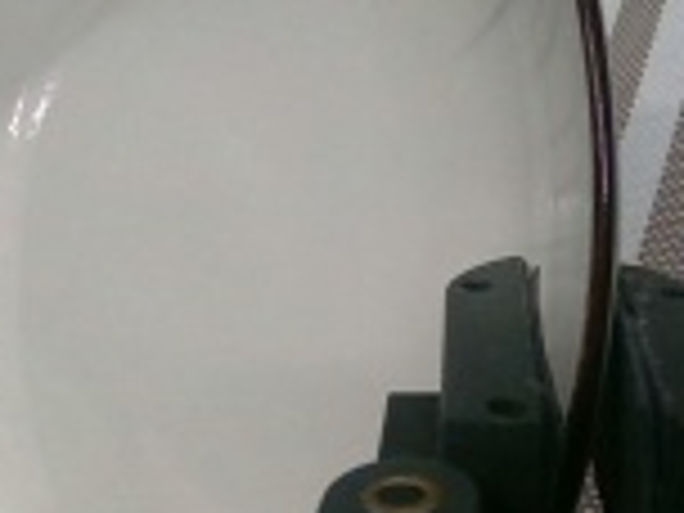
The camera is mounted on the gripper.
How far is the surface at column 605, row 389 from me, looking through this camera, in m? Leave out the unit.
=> 0.090
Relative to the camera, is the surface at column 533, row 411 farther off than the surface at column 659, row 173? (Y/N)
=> N.
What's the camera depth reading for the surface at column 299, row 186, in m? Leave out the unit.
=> 0.162
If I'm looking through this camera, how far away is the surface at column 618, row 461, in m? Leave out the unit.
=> 0.084
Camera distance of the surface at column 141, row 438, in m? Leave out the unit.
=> 0.180
